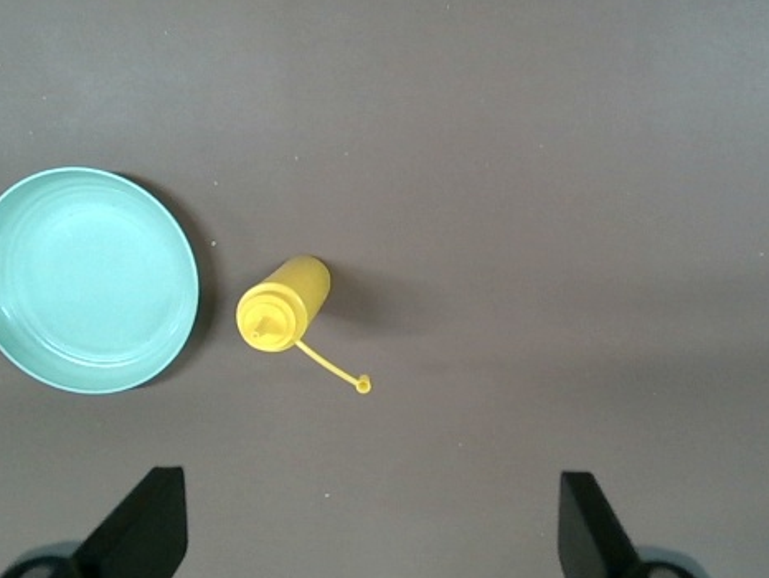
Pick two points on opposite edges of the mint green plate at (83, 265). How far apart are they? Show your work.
Actual size ≈ 19.6 cm
Edges: (84, 169), (84, 392)
Size in pixels = 392 - 169 = 223 px
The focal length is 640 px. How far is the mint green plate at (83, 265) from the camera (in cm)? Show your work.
Distance = focal length * actual size / size in pixels = 640 * 19.6 / 223 = 56.3 cm
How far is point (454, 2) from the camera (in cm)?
52.5
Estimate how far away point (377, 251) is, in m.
0.56
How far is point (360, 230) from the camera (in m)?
0.56
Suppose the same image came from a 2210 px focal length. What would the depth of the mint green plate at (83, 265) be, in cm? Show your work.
Distance = focal length * actual size / size in pixels = 2210 * 19.6 / 223 = 194.2 cm
